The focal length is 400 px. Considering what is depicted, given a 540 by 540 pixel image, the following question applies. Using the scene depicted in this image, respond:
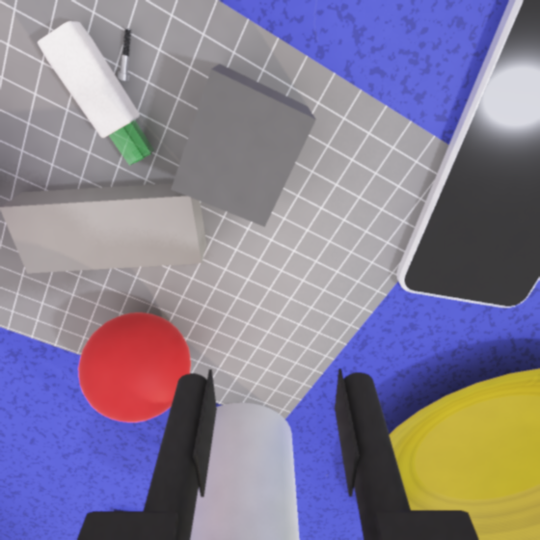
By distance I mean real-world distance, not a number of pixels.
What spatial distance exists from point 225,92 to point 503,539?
0.400m

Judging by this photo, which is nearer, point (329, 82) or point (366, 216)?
point (329, 82)

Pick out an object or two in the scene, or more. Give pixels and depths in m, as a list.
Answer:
- plug (95, 89): 0.160 m
- mug (248, 478): 0.225 m
- plate (478, 456): 0.299 m
- block (242, 146): 0.154 m
- phone (488, 181): 0.187 m
- bolt (125, 56): 0.163 m

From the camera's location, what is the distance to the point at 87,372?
0.629 ft

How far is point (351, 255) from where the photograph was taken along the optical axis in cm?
21.5

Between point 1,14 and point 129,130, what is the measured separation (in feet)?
0.208

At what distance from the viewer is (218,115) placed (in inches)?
5.82

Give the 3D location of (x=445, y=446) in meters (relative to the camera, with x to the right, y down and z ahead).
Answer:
(0.129, 0.129, 0.293)

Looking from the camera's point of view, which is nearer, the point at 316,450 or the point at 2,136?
the point at 2,136

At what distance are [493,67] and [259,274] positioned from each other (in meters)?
0.141

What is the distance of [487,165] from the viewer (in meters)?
0.184

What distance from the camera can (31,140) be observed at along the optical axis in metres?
0.183

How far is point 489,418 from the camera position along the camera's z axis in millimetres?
278

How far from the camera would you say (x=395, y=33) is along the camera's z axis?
16.4cm

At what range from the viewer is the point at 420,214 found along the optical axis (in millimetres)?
202

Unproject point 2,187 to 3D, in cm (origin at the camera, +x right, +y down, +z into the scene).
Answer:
(-12.9, -4.0, 19.4)

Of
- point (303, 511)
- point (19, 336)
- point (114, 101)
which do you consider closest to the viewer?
point (114, 101)

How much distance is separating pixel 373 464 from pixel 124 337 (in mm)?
135
